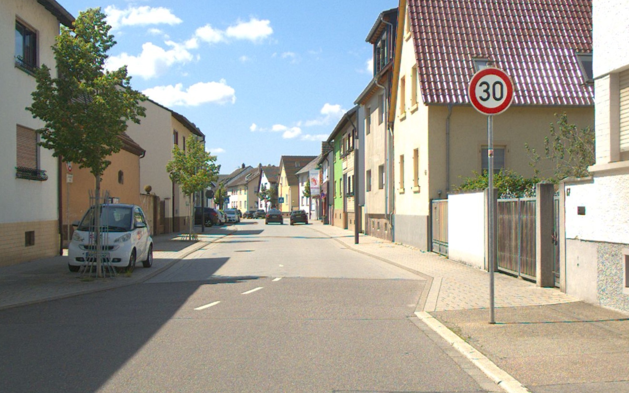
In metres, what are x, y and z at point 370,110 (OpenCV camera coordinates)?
(3.05, -4.50, 41.84)

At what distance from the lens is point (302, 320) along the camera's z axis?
10632 mm

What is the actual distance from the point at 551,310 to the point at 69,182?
21408mm

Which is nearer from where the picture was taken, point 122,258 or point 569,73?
point 122,258

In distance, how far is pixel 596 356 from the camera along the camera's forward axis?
25.0 ft

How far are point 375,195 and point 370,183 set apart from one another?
147 inches

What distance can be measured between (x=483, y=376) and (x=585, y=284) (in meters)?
5.38

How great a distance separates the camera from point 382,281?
1533cm

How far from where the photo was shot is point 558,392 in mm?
6221

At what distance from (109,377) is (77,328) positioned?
326cm

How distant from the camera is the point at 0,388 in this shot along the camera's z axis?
263 inches

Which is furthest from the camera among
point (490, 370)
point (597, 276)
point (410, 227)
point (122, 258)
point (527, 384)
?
point (410, 227)

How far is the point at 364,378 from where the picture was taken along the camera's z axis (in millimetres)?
6989

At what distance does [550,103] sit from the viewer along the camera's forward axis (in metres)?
26.2

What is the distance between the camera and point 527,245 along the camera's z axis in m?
15.4

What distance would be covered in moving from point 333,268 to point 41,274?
6712 millimetres

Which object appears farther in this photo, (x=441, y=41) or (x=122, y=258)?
(x=441, y=41)

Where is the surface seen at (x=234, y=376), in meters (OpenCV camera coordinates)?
(-0.73, 1.57, 6.99)

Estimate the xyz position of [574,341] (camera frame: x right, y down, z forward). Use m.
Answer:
(2.88, 1.53, 8.40)

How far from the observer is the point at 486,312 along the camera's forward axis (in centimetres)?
1071

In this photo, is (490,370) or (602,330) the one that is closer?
(490,370)

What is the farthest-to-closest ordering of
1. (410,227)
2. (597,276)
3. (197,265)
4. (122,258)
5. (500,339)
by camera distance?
(410,227), (197,265), (122,258), (597,276), (500,339)

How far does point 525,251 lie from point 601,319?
18.8 feet
